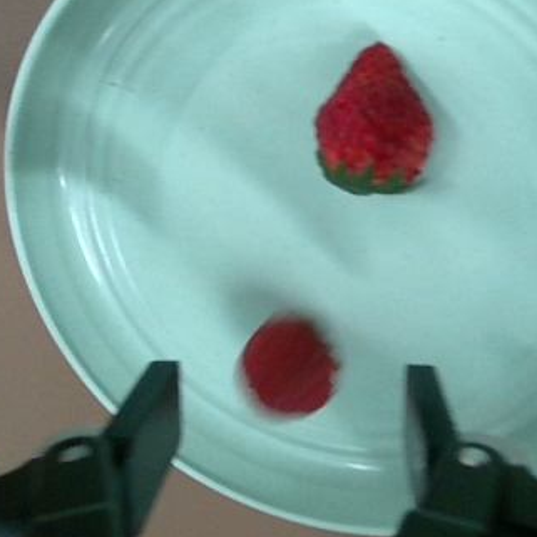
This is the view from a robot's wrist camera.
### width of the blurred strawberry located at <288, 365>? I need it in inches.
Just about 1.1 in.

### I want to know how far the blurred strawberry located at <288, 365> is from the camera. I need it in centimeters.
Roughly 21.2 cm from the viewpoint.

